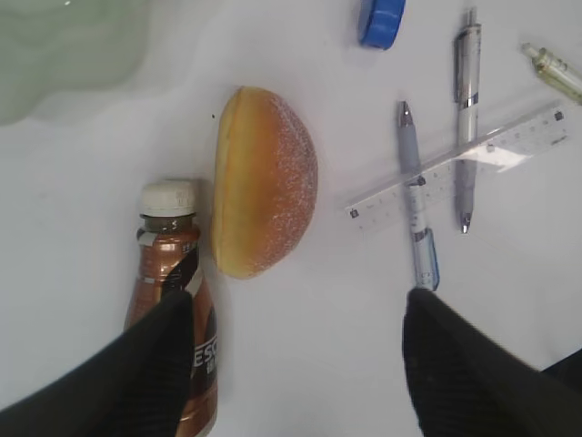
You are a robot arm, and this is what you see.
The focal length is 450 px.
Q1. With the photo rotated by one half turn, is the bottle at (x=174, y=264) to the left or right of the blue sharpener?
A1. Right

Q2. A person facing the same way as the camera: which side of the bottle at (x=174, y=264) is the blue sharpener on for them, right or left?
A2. Right

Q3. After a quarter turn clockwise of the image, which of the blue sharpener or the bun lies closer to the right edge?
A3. The blue sharpener

